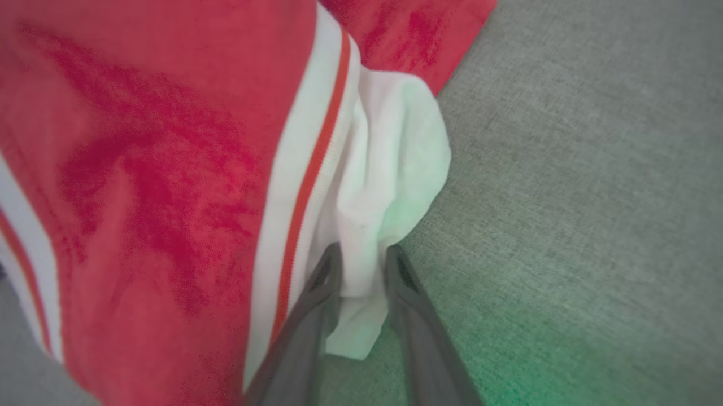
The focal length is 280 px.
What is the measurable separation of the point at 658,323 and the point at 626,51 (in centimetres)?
11.7

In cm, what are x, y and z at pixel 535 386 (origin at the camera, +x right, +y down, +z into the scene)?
(5.6, 5.9, 8.7)

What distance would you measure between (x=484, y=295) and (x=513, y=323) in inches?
0.48

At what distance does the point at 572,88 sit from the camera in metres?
0.116

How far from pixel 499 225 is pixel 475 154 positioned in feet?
0.097

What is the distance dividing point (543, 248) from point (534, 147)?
0.131ft

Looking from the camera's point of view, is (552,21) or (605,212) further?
(552,21)

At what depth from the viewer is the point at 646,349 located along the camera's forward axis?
0.085 metres

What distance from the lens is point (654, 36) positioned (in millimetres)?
122

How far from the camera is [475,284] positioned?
97 millimetres

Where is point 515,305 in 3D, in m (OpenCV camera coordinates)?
(0.053, 0.035, 0.094)

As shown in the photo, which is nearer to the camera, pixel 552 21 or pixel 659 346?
pixel 659 346

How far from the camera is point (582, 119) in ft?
0.363

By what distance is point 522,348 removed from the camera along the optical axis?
0.090 m

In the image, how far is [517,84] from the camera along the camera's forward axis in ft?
0.389

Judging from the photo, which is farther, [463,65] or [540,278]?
[463,65]

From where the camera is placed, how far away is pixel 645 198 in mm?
99

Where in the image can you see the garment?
(142,168)
